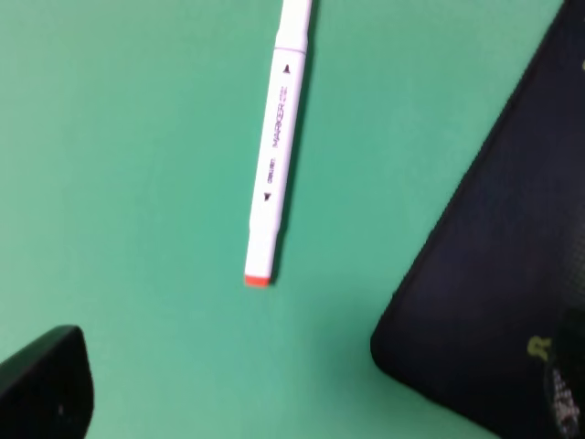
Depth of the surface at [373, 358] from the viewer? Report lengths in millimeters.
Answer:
296 millimeters
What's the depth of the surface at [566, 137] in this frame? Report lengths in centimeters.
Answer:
28 centimeters
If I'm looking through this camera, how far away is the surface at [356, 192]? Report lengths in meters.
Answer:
0.29 meters
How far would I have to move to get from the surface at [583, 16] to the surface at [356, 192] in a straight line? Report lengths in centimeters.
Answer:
14 centimeters
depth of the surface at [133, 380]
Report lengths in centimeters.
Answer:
30 centimeters
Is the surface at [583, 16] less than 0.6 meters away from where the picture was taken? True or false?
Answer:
true
